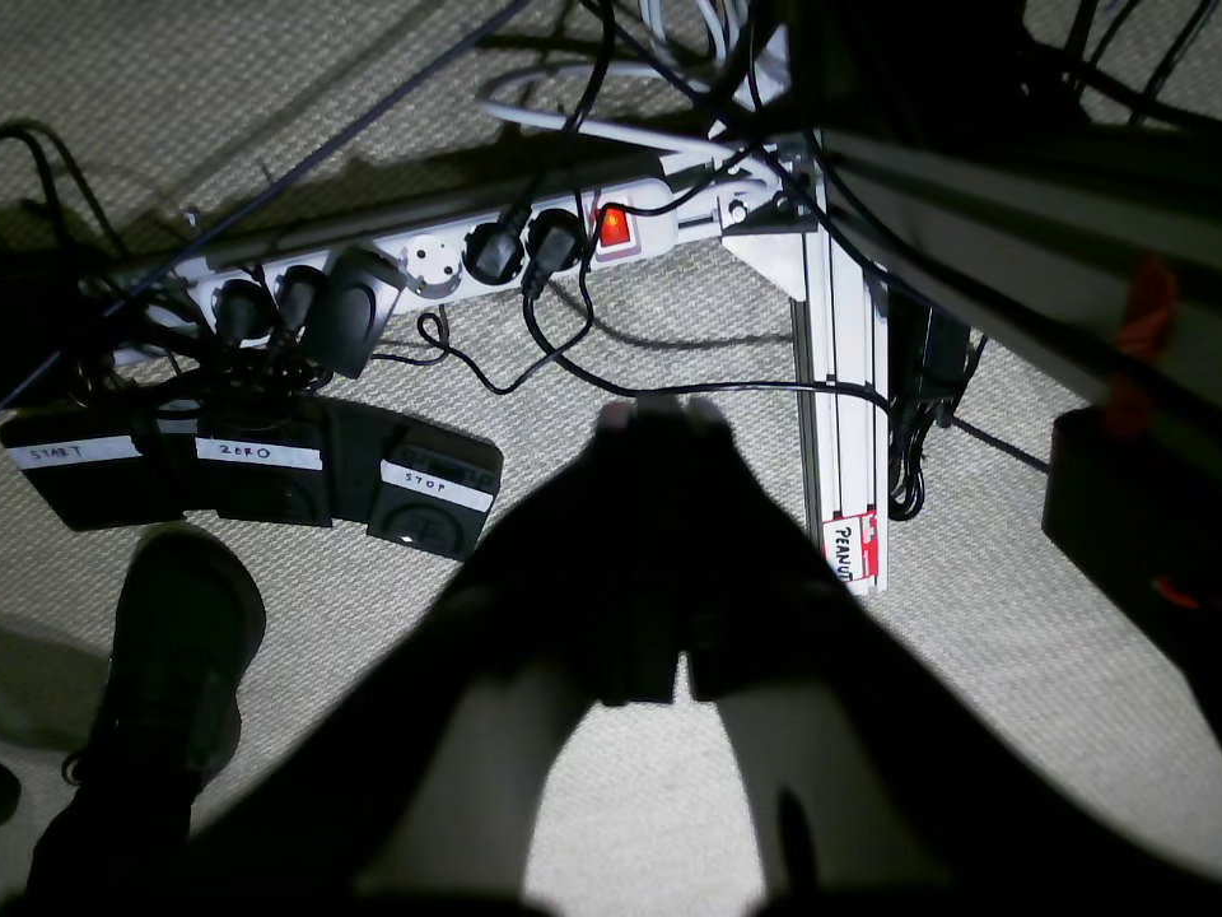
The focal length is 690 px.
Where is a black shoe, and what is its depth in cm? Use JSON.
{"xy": [164, 734], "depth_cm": 54.7}
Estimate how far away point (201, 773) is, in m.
0.583
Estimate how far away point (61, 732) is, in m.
0.668
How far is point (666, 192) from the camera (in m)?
0.414
